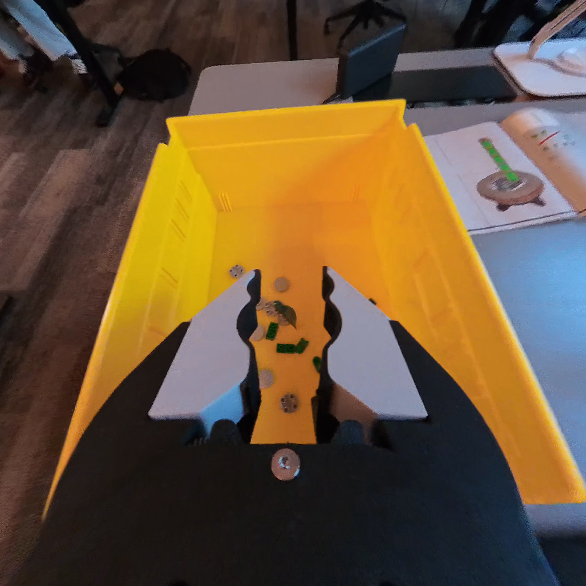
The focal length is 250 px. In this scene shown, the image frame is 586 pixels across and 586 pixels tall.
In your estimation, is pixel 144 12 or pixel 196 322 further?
pixel 144 12

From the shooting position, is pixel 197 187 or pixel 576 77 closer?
pixel 197 187

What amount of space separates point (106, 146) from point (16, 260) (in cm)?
85.9

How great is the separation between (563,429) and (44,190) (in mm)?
2121

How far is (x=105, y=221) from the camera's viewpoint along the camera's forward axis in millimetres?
1265

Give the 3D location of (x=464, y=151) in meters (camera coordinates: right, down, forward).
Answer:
(0.230, -0.190, 0.330)

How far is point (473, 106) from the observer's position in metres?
0.377

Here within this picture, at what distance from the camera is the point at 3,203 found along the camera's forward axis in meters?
1.352

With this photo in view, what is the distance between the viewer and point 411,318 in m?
0.205

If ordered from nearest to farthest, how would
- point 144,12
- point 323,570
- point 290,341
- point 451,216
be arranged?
1. point 323,570
2. point 451,216
3. point 290,341
4. point 144,12

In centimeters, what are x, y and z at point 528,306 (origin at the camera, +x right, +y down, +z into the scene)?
(22.5, 1.3, 23.5)

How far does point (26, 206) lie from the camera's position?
4.377 ft

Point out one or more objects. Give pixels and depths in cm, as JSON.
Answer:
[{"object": "dark green leaf", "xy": [289, 314], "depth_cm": 23.2}, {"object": "open instruction booklet", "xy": [507, 177], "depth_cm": 30.3}, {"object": "yellow bin", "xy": [285, 190], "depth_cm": 28.3}]

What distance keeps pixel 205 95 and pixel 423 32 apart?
2710 mm

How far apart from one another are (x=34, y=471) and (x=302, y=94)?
1311mm

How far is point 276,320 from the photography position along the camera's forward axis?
237 mm

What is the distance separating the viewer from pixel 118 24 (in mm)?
2405

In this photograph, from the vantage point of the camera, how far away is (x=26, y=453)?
823 millimetres
